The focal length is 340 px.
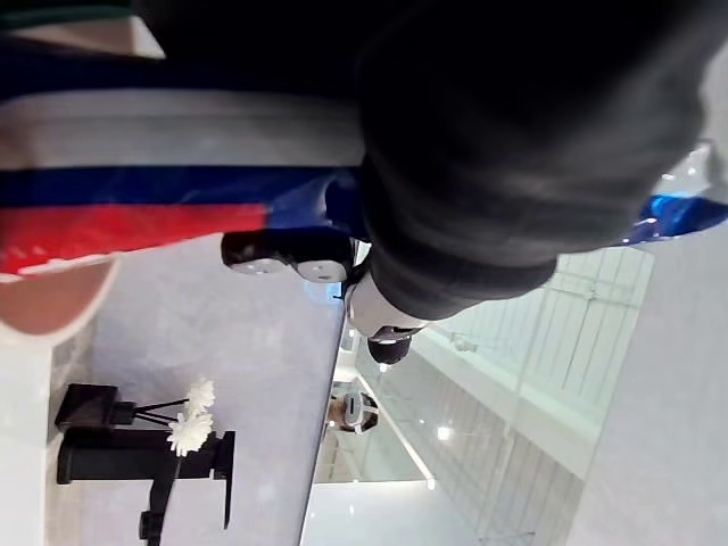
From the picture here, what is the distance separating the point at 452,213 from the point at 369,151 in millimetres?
19

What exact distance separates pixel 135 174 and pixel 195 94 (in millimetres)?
18

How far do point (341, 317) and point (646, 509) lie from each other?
35.64 inches

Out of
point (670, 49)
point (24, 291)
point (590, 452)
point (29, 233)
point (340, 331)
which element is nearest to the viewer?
point (670, 49)

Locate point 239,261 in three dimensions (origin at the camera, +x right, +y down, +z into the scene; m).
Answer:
(-0.040, -0.008, 0.101)

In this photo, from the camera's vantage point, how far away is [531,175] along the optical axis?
5.1 cm

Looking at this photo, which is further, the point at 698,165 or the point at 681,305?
the point at 681,305

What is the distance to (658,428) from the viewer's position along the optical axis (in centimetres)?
80.8

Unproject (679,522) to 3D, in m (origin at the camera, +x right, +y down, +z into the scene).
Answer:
(0.686, 0.527, 0.768)

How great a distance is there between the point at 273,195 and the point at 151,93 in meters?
0.025

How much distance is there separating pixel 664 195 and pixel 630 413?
1001mm

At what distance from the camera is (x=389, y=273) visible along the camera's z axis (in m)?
0.081

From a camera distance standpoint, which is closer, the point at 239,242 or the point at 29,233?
the point at 29,233

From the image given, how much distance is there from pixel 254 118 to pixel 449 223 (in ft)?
0.130

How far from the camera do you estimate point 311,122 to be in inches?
2.48

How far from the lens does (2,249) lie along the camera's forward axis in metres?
0.061

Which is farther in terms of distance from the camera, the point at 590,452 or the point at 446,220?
the point at 590,452

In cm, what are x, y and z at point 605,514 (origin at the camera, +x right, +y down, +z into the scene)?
(60.2, 59.0, 90.1)

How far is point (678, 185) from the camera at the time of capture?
0.281ft

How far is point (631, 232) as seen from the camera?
76 millimetres

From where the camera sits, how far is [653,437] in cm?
81.5

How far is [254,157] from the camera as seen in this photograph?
2.55 inches

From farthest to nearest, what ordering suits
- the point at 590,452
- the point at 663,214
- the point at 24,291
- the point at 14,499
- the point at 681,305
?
the point at 590,452 → the point at 681,305 → the point at 14,499 → the point at 24,291 → the point at 663,214
